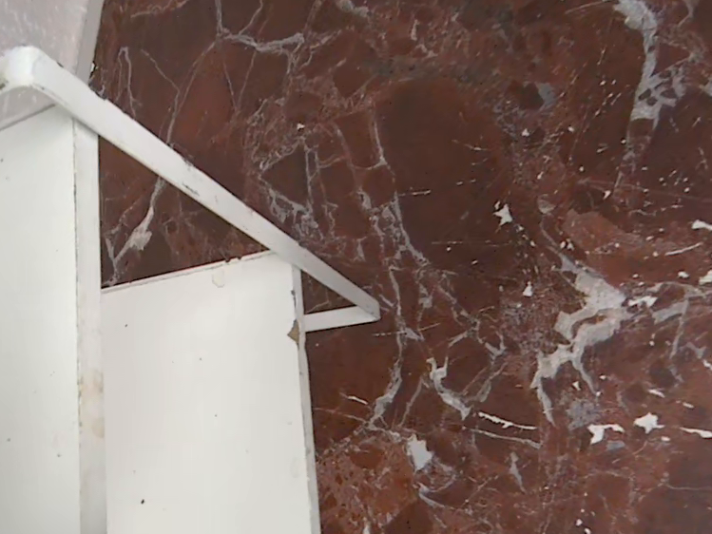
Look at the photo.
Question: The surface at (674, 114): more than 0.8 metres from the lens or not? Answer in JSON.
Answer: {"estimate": false}

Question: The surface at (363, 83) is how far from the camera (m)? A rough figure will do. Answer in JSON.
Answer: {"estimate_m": 0.54}

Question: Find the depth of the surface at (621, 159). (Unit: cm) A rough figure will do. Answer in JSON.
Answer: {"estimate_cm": 48}

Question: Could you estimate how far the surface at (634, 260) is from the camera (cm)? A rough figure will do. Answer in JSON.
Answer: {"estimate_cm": 46}

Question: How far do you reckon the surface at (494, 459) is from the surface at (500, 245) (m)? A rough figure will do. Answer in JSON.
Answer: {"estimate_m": 0.13}

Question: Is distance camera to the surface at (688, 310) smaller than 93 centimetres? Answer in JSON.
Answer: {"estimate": true}

